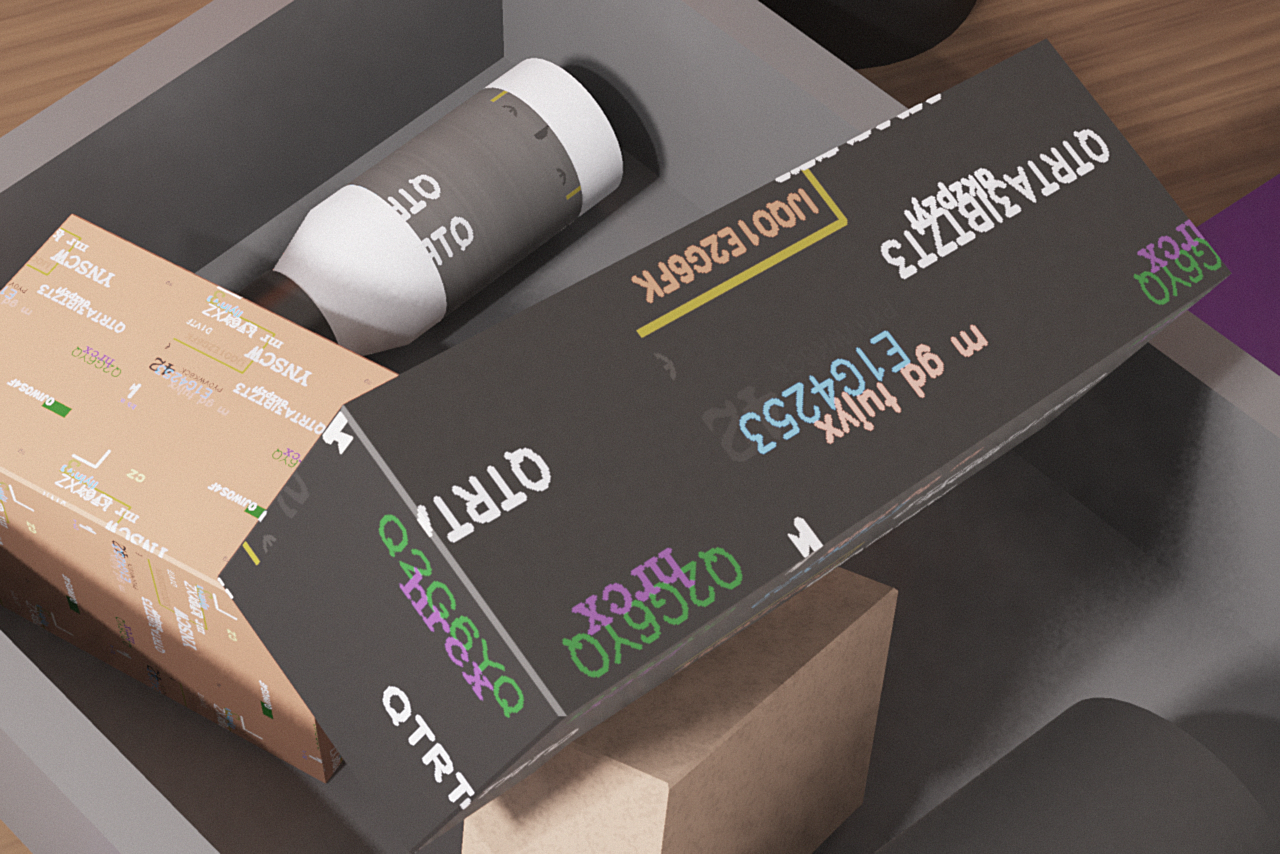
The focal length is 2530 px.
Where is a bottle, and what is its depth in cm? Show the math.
Location: (446, 212)
Edge pixels: (386, 157), (481, 288)
Apparent size = sqrt((481 - 386)^2 + (288 - 157)^2) = 162 px
Real size: about 4.1 cm
Distance from the camera = focal length * real size / apparent size = 2530 * 4.1 / 162 = 64.0 cm
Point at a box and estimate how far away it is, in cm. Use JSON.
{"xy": [721, 744], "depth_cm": 49.4}
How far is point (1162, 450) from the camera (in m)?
0.599
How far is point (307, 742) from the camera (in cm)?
57.5
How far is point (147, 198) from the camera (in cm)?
63.9
